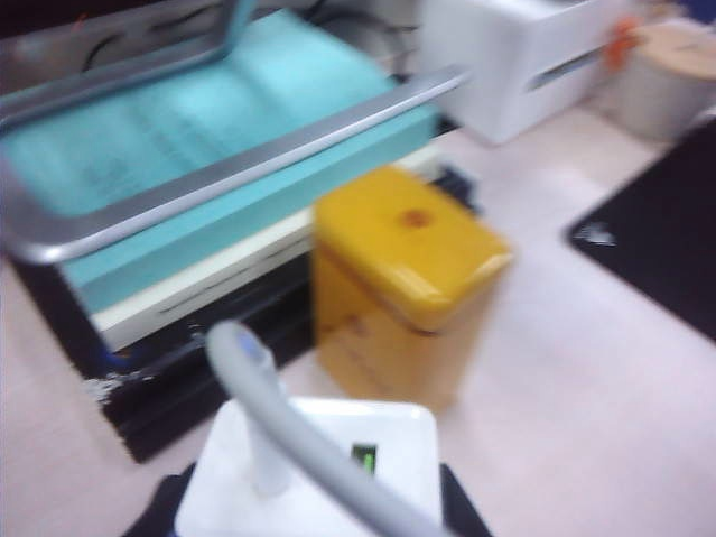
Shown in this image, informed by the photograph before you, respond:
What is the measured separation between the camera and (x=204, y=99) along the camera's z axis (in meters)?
0.34

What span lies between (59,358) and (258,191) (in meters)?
0.16

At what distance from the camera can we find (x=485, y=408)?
1.011ft

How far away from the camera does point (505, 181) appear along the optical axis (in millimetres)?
457

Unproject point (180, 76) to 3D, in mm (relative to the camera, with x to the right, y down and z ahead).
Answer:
(-123, -134, 359)

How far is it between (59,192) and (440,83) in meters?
0.26

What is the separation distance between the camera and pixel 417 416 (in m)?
0.10

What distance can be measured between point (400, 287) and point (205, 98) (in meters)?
0.22

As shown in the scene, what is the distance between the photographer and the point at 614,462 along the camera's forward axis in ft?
0.95

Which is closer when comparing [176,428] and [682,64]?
[176,428]

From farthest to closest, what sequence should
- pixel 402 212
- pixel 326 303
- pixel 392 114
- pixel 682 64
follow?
1. pixel 682 64
2. pixel 392 114
3. pixel 326 303
4. pixel 402 212

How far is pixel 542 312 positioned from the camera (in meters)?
0.36

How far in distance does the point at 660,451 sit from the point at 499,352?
0.11 metres

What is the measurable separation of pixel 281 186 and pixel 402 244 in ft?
0.36

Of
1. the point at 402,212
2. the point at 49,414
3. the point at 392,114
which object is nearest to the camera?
the point at 402,212

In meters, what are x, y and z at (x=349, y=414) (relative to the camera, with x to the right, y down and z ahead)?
(-0.002, 0.028, 0.099)

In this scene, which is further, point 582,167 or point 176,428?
point 582,167

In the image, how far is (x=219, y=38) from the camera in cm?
36.7

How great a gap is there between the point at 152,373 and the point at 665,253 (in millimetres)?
380

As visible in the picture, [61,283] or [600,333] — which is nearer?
[61,283]

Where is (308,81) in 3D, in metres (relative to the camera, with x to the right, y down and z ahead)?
(-0.035, -0.133, 0.364)

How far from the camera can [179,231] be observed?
0.875ft

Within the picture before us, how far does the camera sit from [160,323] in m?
0.28
